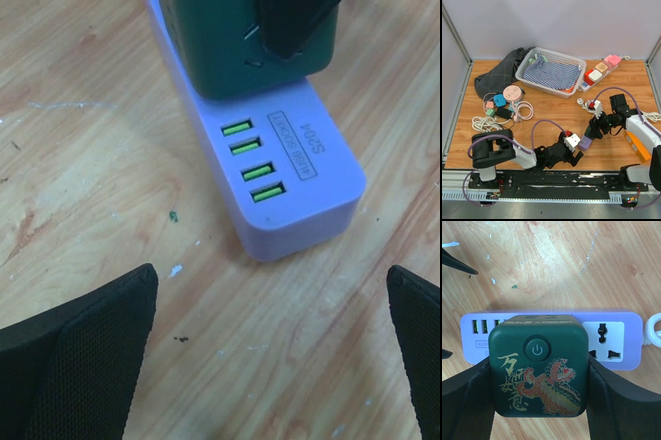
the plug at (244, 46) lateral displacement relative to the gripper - Left by 1 centimeter.
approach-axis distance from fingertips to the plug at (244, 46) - 5 centimeters.
